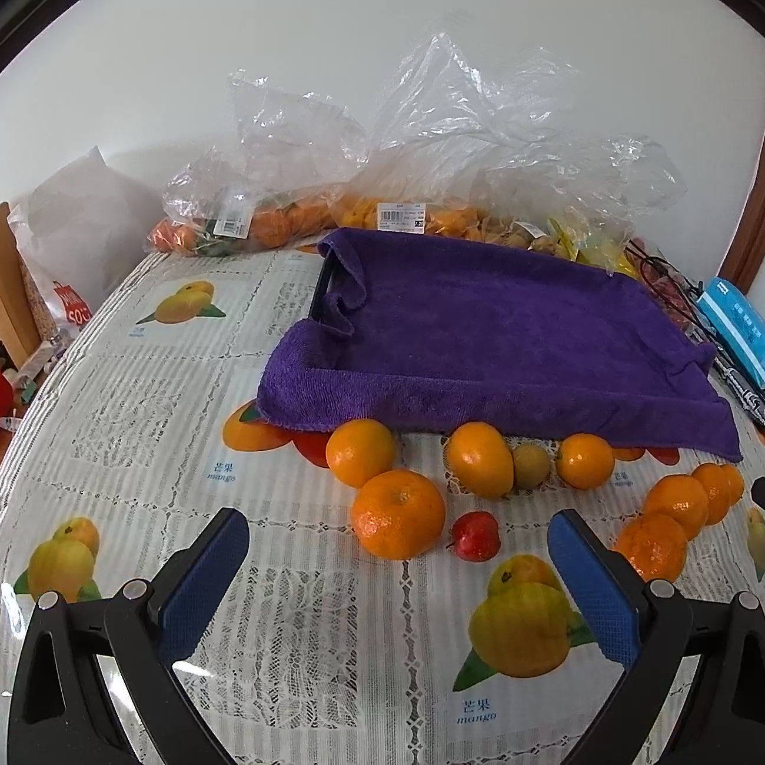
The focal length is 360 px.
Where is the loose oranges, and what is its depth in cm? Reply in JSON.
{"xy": [398, 514], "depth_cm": 14.5}
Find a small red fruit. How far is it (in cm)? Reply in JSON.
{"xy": [475, 534], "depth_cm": 15.1}
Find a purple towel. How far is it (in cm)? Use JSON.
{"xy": [494, 330], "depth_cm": 28.2}
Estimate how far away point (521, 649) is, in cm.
13.0
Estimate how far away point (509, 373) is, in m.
0.249
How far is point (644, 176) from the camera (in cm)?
24.1
